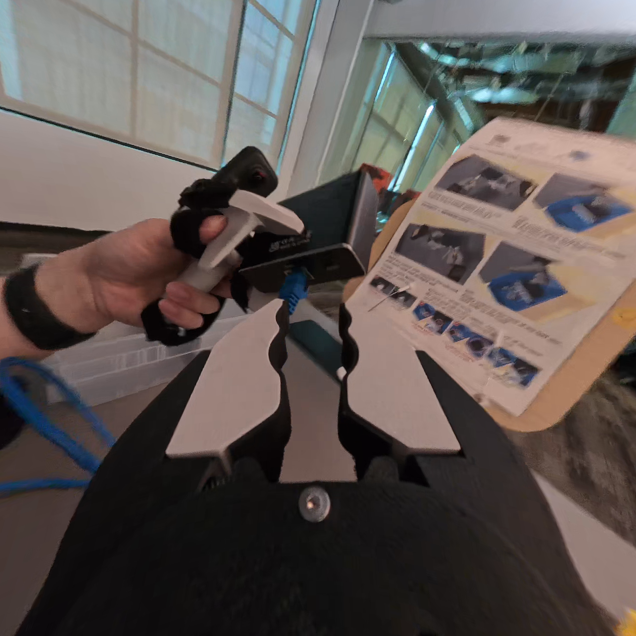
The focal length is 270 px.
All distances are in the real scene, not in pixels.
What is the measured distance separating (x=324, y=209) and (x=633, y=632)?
39.8cm

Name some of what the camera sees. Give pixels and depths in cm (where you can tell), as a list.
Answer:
- dark box (327, 213): 15.5 cm
- switch (309, 263): 15.2 cm
- blue ethernet plug (294, 289): 15.4 cm
- wooden board (575, 382): 31.4 cm
- clear plastic box (120, 358)

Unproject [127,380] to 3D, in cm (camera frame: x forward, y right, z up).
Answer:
(32.6, -23.3, -7.6)

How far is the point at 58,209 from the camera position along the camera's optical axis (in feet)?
6.662

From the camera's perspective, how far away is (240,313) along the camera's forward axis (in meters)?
0.445

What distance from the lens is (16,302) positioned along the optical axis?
19.7 cm

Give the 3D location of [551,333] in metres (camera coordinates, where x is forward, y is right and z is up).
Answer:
(0.330, 0.289, -0.019)

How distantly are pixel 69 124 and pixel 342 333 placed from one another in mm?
2871

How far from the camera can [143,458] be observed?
0.202ft

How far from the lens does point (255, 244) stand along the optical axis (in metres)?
0.179

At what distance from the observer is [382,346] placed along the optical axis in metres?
0.096

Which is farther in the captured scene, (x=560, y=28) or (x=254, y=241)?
(x=560, y=28)

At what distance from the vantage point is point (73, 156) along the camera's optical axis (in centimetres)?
195.3

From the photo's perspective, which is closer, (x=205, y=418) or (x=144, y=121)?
(x=205, y=418)

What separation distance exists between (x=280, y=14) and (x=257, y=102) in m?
0.710

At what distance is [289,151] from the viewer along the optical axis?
10.427 ft

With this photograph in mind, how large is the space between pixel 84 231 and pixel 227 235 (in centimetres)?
290.4

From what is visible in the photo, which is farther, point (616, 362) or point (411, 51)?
point (616, 362)
